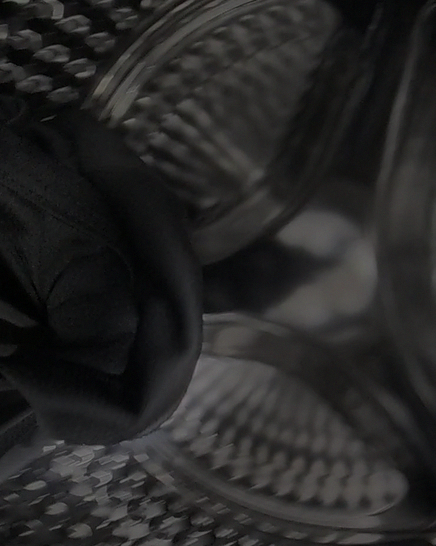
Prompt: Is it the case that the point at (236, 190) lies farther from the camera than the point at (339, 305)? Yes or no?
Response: yes

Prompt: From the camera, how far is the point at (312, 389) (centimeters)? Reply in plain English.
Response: Around 18.8cm.

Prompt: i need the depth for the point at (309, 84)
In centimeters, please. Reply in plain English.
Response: Somewhere near 19.3cm.

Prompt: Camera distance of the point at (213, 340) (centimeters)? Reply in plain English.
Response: About 20.7cm.

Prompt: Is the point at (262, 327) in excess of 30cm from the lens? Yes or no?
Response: no

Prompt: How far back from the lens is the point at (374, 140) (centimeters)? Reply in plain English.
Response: 17.1cm, roughly.

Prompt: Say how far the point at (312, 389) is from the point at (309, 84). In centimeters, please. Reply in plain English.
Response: About 20.2cm, straight-line.

